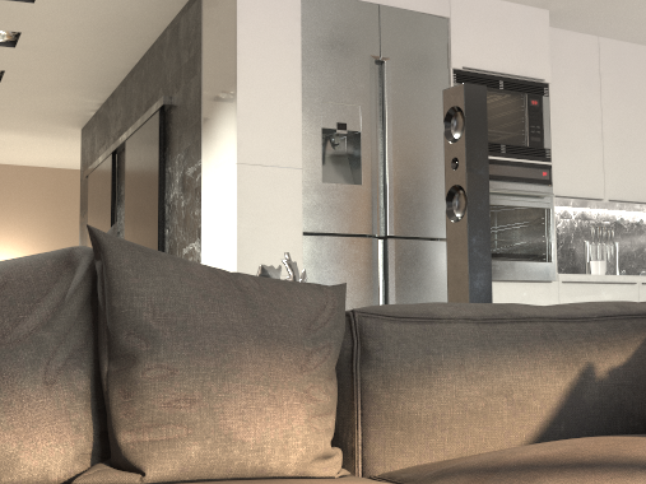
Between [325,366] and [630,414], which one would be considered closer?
[325,366]

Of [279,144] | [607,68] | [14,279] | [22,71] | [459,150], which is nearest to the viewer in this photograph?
[14,279]

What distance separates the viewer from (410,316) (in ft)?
6.92

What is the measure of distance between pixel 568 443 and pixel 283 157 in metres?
3.61

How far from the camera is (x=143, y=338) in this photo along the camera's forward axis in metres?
1.68

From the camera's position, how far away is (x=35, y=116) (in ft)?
30.2

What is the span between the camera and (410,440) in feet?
6.67

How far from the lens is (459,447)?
2043 millimetres

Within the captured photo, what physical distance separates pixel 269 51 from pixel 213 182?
2.33ft

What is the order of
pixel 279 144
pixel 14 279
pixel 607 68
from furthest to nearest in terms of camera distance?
pixel 607 68 → pixel 279 144 → pixel 14 279

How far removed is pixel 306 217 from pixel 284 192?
160mm

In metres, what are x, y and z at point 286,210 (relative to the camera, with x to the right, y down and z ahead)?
(-0.17, -0.15, 5.31)

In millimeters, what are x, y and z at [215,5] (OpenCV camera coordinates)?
(-518, -1166, 5627)

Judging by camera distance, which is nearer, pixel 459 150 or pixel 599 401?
pixel 599 401

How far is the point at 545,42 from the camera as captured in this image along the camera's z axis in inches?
244

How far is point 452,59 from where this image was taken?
5859mm

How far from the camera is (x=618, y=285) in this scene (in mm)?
6284

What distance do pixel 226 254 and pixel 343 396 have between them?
10.8ft

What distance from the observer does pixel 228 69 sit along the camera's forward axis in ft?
17.6

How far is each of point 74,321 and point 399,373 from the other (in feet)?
1.99

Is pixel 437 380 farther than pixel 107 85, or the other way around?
pixel 107 85

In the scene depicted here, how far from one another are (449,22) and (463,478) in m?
4.43

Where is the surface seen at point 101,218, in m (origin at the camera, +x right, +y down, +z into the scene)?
(-1.57, -0.17, 8.37)
